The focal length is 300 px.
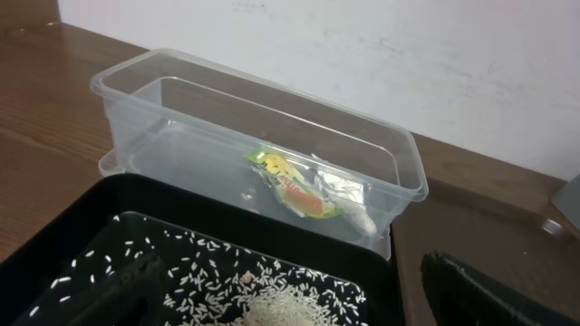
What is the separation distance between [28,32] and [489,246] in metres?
0.825

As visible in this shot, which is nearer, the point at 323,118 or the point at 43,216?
the point at 43,216

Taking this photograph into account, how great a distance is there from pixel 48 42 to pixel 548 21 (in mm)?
852

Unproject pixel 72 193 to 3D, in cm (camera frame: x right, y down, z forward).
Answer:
(-21.5, 2.9, 28.4)

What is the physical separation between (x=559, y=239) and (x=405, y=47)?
1.274 feet

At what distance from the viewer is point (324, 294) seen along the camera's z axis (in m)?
0.264

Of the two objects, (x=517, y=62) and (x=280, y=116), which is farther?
(x=517, y=62)

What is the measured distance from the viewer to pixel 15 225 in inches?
9.61

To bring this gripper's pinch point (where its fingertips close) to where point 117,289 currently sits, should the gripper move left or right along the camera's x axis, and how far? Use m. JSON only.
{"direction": "left", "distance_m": 0.043}

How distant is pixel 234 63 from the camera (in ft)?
1.943

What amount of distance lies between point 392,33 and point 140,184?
476 mm

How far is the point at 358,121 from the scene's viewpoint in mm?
357

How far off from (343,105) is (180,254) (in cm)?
44.7

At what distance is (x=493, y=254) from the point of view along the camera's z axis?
36.8 centimetres

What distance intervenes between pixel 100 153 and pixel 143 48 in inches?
13.96

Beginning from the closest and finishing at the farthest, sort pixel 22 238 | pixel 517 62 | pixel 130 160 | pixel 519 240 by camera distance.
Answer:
pixel 22 238
pixel 130 160
pixel 519 240
pixel 517 62

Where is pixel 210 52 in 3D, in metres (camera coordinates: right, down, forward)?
(-0.164, -0.222, 0.586)

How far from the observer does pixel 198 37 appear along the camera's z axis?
0.574 m

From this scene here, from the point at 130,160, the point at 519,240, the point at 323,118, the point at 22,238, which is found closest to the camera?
the point at 22,238

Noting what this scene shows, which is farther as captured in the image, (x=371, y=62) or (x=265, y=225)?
(x=371, y=62)

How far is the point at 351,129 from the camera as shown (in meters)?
0.364

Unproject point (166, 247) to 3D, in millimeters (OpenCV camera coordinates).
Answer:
(-113, 75, 262)

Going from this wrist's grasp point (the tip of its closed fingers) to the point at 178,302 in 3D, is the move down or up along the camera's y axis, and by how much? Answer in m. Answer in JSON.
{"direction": "down", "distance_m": 0.075}

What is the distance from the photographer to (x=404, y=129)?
1.133 feet

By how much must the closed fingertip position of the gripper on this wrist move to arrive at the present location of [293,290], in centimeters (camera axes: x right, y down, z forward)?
(0.1, 7.9, 16.4)

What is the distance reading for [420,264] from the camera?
0.323 metres

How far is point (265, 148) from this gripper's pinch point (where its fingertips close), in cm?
16.8
